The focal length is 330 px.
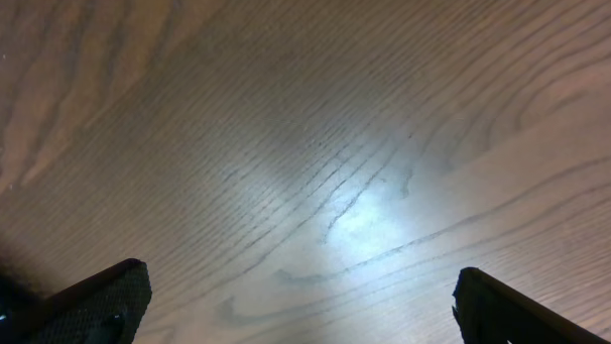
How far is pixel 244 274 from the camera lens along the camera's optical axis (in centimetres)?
28.2

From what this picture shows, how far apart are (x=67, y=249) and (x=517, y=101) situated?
1.180 feet

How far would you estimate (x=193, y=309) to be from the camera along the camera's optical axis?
0.989 feet

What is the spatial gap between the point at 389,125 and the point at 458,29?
69mm

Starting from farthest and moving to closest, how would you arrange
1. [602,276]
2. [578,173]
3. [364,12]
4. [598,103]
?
[602,276], [578,173], [598,103], [364,12]

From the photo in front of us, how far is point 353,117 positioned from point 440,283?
0.572 feet

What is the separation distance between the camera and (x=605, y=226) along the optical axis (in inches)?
10.28

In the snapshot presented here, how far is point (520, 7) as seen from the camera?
0.188 metres

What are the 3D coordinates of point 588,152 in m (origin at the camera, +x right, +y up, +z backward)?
(0.199, 0.013, -0.231)

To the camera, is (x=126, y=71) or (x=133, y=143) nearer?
(x=126, y=71)

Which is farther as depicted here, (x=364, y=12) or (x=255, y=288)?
(x=255, y=288)

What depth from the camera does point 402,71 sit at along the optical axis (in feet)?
0.671

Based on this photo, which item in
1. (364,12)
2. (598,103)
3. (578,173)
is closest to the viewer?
(364,12)

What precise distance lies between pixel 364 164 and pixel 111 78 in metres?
0.177

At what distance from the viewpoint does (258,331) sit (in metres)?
0.316

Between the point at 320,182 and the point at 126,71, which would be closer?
the point at 126,71

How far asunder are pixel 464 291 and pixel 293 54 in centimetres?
15.9

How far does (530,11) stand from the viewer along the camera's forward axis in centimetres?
18.9

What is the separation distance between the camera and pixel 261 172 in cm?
23.6

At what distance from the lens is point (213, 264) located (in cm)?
27.6

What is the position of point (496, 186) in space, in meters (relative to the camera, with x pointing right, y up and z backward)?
(0.141, -0.010, -0.243)

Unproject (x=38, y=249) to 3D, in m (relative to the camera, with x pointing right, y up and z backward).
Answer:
(-0.223, -0.065, -0.268)

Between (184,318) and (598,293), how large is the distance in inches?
14.85
